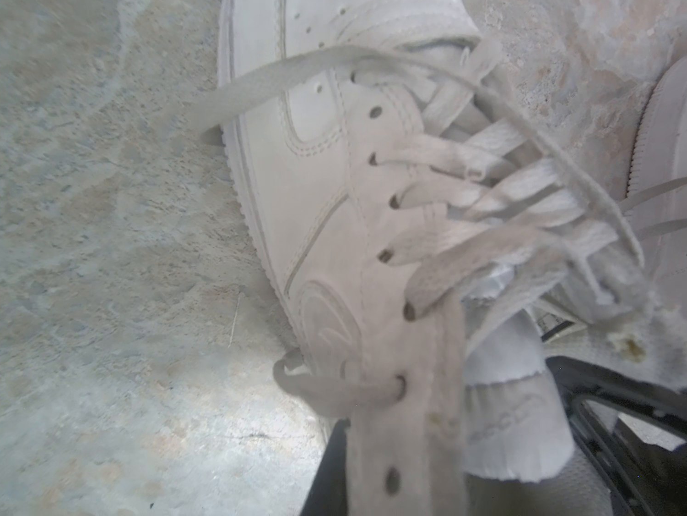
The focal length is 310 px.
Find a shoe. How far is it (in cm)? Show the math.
Location: (351, 198)
Edge pixels: (275, 289), (543, 134)
Size in the image = sqrt((543 - 275)^2 + (289 - 134)^2) = 310 px
Physical size ≈ 9.8 cm
Distance from the camera = focal length * physical size / size in the image = 310 * 9.8 / 310 = 9.8 cm
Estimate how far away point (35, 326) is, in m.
0.110
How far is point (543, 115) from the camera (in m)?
0.191
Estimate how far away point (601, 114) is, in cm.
21.1
